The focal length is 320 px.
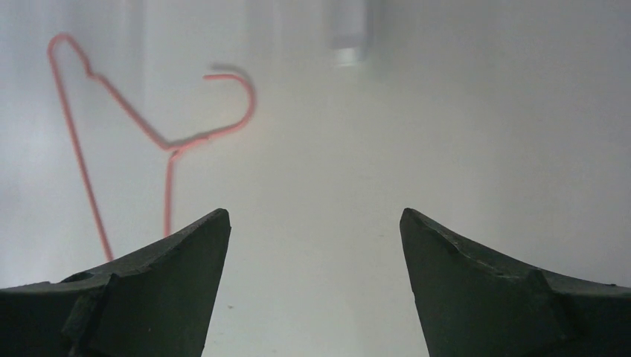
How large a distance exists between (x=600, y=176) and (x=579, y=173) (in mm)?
13

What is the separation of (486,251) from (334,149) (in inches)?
7.43

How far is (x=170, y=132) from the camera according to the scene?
32.3 centimetres

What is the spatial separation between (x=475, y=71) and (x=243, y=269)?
0.837 feet

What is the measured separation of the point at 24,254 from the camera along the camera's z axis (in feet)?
1.226

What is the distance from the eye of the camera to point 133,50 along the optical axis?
342 mm

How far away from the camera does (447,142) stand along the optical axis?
247mm

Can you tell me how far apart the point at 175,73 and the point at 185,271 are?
284 mm

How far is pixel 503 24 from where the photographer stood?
240 mm

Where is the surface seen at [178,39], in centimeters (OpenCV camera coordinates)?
(-14.3, -14.2, 32.6)

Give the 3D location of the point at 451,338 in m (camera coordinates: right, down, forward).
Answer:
(0.039, 0.047, 0.094)

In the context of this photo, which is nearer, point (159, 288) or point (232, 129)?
point (159, 288)

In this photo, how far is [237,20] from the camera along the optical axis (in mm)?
306

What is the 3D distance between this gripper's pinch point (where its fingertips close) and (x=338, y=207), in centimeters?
12.2

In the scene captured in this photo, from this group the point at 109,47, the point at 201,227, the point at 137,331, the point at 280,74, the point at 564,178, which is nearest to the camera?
the point at 137,331

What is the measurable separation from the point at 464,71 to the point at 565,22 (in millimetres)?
74

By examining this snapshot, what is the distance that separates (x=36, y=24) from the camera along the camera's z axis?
1.275 ft

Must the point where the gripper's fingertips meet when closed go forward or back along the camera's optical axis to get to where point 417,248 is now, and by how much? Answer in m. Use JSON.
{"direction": "back", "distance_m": 0.025}

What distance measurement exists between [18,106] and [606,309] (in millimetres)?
546

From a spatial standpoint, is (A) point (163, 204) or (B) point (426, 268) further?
(A) point (163, 204)

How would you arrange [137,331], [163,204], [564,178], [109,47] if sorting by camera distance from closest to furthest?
[137,331] < [564,178] < [163,204] < [109,47]

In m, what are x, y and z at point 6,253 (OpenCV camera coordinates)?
(-0.375, 0.090, 0.383)

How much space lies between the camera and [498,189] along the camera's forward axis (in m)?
0.236

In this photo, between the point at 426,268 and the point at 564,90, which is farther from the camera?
the point at 564,90

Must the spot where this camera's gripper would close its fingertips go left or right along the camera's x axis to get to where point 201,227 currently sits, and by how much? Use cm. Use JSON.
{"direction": "left", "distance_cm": 4.0}

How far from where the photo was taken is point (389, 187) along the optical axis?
25.9cm

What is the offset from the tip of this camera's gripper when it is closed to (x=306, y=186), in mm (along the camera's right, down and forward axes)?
(-8, -10, 129)
